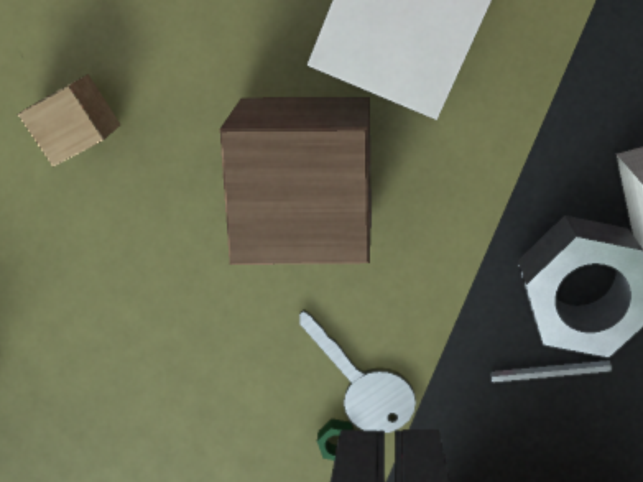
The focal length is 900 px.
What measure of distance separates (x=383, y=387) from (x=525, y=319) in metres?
0.06

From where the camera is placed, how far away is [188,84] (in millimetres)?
286

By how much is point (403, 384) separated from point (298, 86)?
11.1 centimetres

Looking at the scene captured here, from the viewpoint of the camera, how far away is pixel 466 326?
0.31 m

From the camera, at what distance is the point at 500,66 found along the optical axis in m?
0.28

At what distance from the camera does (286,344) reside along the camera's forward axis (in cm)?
31.8

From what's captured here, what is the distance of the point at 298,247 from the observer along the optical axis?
10.24 inches

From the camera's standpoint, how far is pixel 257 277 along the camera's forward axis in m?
0.31

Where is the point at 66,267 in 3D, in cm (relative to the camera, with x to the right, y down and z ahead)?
(-8.5, 0.9, 31.2)

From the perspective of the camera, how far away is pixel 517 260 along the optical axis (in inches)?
11.86

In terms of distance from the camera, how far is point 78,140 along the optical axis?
0.28 meters

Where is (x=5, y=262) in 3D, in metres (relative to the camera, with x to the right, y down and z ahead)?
(-0.105, 0.007, 0.313)
